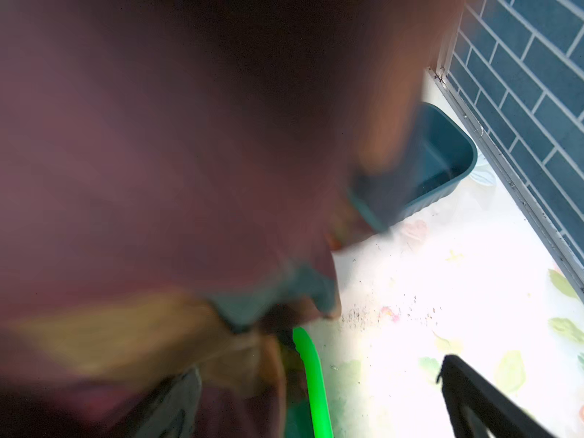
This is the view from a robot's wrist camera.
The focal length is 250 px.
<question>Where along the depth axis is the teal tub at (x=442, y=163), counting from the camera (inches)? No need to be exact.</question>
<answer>16</answer>
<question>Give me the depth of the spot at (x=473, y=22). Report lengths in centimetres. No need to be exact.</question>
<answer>45</answer>
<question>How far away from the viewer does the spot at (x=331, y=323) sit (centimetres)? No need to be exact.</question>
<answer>36</answer>
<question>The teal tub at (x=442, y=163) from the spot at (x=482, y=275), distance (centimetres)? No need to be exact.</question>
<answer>19</answer>
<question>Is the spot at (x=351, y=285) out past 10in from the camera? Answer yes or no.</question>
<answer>yes</answer>
